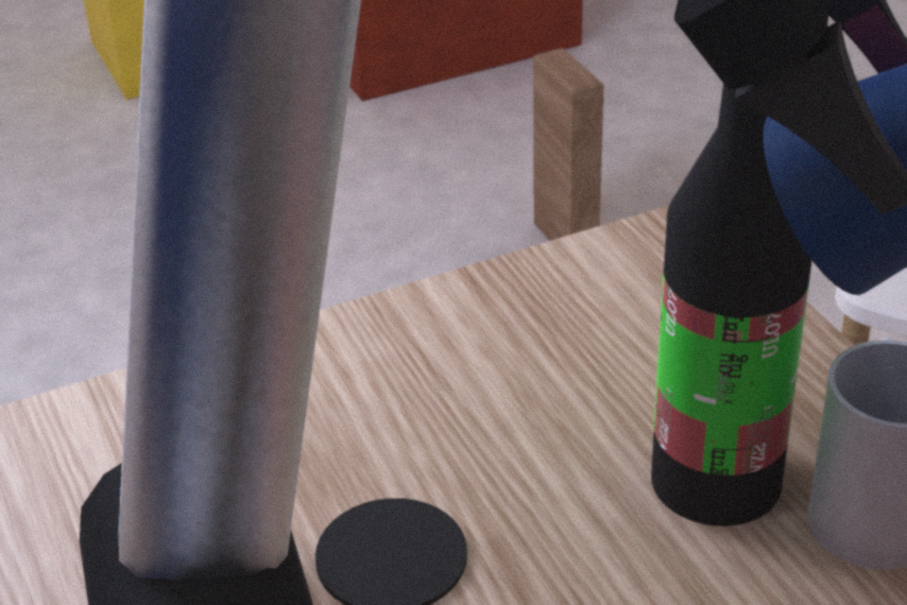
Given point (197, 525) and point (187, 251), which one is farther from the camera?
point (197, 525)

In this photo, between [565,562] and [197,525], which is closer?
[197,525]

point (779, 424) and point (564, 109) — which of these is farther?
point (564, 109)

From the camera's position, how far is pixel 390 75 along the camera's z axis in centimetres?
278.6

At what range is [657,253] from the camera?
109.0cm

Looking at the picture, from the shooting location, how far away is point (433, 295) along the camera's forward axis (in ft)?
3.477

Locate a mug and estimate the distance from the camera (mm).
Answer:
(864, 458), 807 mm

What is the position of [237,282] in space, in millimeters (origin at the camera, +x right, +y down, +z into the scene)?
(-69, -6, 493)

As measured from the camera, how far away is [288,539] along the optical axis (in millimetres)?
595

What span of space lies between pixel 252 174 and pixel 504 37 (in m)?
2.422

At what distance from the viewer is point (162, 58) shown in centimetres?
46.0

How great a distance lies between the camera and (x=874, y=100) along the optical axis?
567 mm

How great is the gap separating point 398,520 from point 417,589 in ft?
0.177

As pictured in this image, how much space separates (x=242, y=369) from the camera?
0.514 metres

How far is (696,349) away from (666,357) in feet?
0.096

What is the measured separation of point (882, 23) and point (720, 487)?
13.26 inches

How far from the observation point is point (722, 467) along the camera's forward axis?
851 mm

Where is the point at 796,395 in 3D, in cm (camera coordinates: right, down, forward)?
(21.4, 5.8, 96.5)
